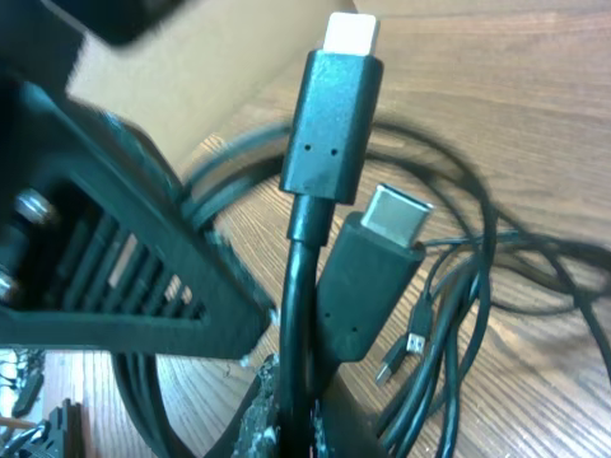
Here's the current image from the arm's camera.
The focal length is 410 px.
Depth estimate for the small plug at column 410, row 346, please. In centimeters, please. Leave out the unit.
30.8
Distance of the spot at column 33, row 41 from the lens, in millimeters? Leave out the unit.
105
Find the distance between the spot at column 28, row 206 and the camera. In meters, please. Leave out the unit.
0.096
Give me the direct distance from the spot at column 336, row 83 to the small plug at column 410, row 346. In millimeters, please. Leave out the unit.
266
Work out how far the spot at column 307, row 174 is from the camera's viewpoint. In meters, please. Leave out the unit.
0.081
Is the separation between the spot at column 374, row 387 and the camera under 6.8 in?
no
